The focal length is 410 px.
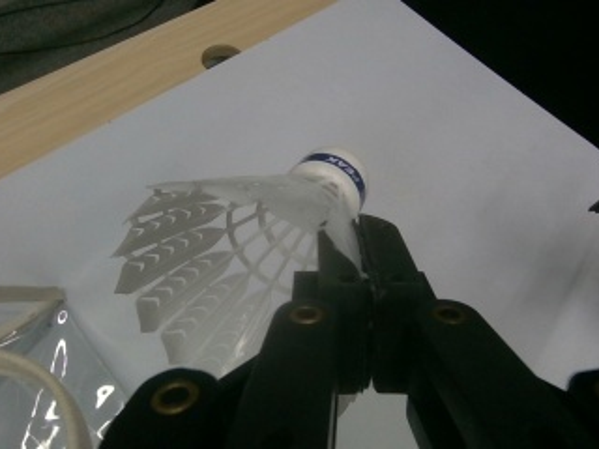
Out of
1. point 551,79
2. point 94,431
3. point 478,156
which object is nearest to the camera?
point 94,431

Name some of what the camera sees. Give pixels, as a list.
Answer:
- shuttlecock (292,199)

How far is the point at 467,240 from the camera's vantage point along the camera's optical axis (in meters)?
0.386

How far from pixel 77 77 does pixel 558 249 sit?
521 mm

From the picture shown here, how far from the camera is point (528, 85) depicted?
511 mm

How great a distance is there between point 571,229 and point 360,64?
29.2 cm

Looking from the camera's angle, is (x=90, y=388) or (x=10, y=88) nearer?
(x=90, y=388)

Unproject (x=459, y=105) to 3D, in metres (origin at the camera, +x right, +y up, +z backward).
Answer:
(0.186, 0.138, -0.464)

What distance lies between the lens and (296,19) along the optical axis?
513 mm

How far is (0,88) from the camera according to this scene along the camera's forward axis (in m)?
1.174

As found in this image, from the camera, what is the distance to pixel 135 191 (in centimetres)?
35.9

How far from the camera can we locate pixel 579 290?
14.94 inches

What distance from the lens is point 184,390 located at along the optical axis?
0.060 m

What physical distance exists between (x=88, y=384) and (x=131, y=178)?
0.557 feet

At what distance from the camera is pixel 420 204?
39.7 cm

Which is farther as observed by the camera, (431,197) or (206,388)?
(431,197)

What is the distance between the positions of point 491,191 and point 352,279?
0.385m

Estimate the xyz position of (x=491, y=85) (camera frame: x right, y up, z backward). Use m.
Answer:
(0.235, 0.171, -0.487)
